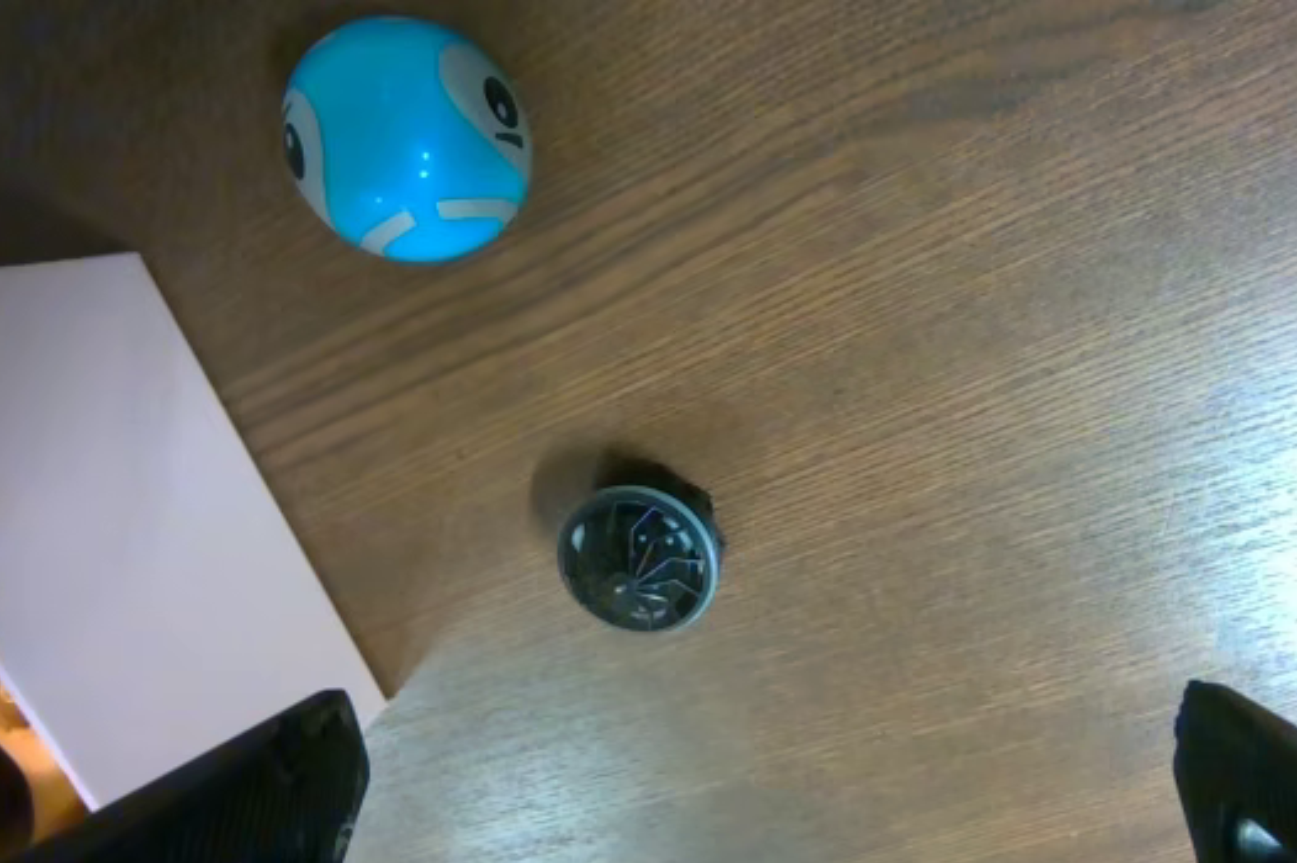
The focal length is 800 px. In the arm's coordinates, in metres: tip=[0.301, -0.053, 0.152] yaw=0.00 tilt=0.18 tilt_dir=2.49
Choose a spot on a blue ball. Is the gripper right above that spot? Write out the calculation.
Blue ball: at (405, 126)
Spot straight below the gripper: (827, 390)
Offset right in the picture ≈ -0.098 m
Offset up in the picture ≈ 0.075 m
Picture right, in the arm's axes = (cos(yaw), sin(yaw)) = (cos(0.00), sin(0.00)) = (1.000, 0.000)
Picture up, in the arm's axes = (-sin(yaw), cos(yaw)) = (0.000, 1.000)
Move = offset right × picture right + offset up × picture up = -0.098 × (1.000, 0.000) + 0.075 × (0.000, 1.000) = (-0.098, 0.075) m
Goal = tip + move = (0.301, -0.053) + (-0.098, 0.075) = (0.203, 0.022) m
Distance to move = √((-0.098)² + 0.075²) = 0.123 m
Lined up (within 0.02 m)? 0.123 ≥ 0.02, so no
